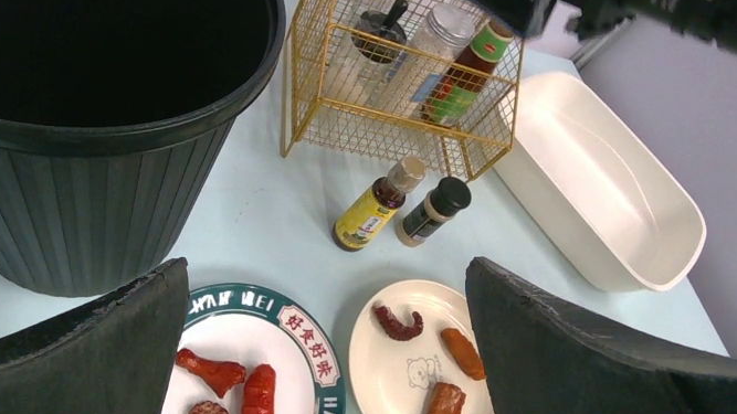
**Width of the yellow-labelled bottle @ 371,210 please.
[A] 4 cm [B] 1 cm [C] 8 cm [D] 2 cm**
A

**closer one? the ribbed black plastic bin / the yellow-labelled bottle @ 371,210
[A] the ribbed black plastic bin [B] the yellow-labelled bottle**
A

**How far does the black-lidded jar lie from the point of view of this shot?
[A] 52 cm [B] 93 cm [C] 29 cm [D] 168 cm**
A

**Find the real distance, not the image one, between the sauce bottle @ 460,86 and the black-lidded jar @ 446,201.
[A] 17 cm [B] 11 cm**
A

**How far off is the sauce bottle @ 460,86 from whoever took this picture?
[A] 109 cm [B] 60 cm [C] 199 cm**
B

